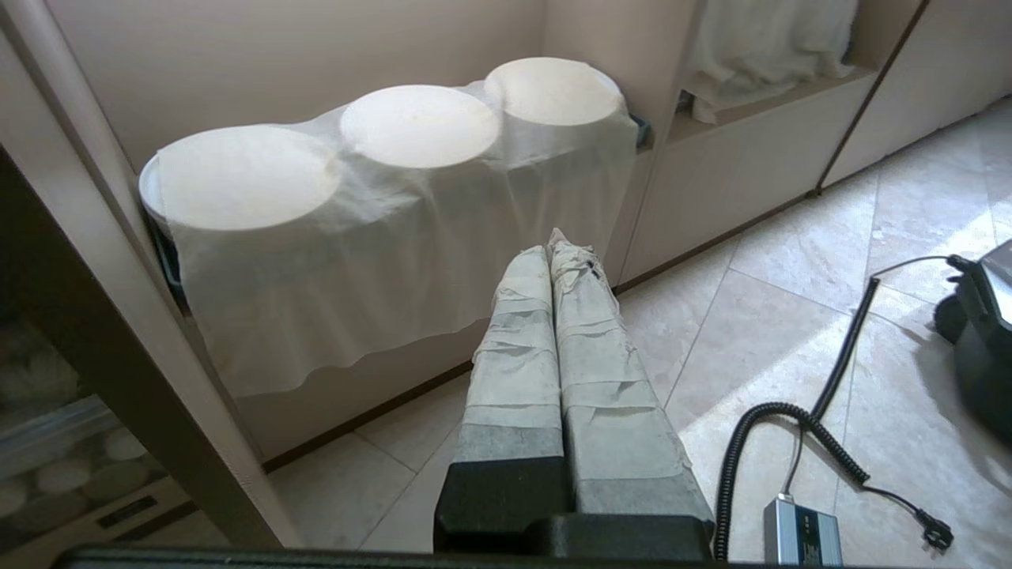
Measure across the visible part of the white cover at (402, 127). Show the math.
True span: about 25.0 cm
Edge pixels: (339, 127), (500, 127)
Span in the image = 500 - 339 = 161 px
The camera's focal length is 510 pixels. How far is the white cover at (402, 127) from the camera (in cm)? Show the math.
Distance = focal length * true span / span in the image = 510 * 25.0 / 161 = 79.2 cm
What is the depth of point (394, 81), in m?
0.952
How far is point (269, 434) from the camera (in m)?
0.822
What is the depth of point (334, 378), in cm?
83.0
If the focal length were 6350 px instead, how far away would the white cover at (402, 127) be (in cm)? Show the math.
Distance = focal length * true span / span in the image = 6350 * 25.0 / 161 = 986.0 cm
